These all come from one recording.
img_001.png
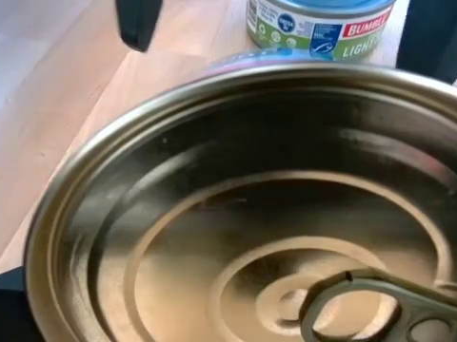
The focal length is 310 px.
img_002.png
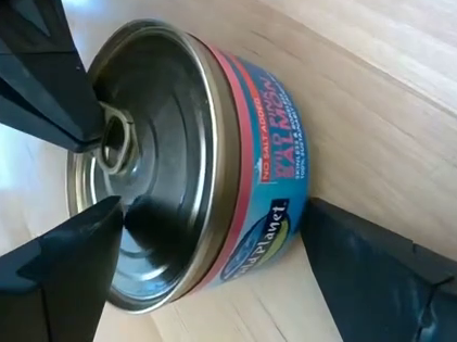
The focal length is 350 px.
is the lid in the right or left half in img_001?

right

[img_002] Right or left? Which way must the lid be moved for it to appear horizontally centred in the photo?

right

